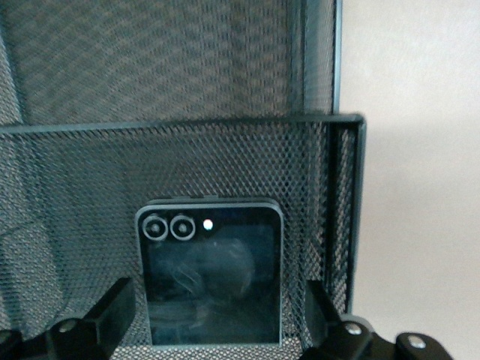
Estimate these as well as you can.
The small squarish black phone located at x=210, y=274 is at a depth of 0.15 metres.
